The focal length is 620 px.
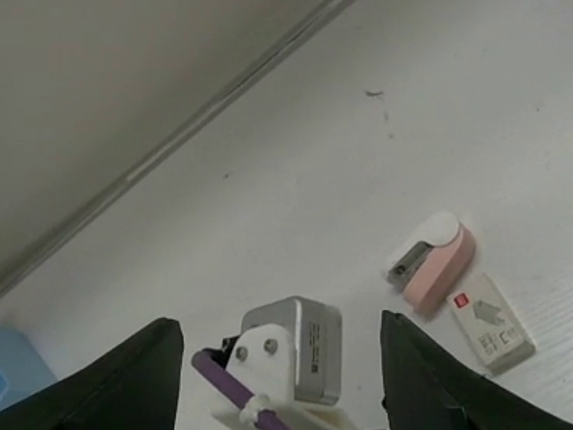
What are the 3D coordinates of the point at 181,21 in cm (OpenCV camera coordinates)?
(-10.3, -19.0, 61.9)

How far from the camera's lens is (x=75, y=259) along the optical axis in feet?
2.370

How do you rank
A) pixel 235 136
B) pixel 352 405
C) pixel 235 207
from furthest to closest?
pixel 235 136, pixel 235 207, pixel 352 405

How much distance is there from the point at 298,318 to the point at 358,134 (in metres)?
0.314

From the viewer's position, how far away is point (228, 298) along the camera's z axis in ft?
1.784

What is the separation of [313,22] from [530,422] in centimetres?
59.4

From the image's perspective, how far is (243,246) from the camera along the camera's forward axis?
1.837 feet

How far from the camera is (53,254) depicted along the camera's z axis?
29.72 inches

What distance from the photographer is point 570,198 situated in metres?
0.394

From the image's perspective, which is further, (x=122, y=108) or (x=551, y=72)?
(x=122, y=108)

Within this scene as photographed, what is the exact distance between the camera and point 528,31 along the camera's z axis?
46.8cm

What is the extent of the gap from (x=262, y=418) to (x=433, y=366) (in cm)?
12.5

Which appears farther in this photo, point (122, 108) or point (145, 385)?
point (122, 108)

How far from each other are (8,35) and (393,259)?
1.355ft

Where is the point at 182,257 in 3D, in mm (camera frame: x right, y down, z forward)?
(-101, 42, 605)

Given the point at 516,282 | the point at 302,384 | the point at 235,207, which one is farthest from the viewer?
the point at 235,207

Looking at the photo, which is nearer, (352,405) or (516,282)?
(516,282)

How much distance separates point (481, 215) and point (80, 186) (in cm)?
50.9

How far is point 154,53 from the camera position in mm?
638

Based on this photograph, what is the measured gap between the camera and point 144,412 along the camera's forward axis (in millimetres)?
111

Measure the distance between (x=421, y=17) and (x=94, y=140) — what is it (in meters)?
0.383

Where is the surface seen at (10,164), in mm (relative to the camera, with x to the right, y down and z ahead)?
(-310, -56, 700)

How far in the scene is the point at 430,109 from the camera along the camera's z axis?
0.493 meters
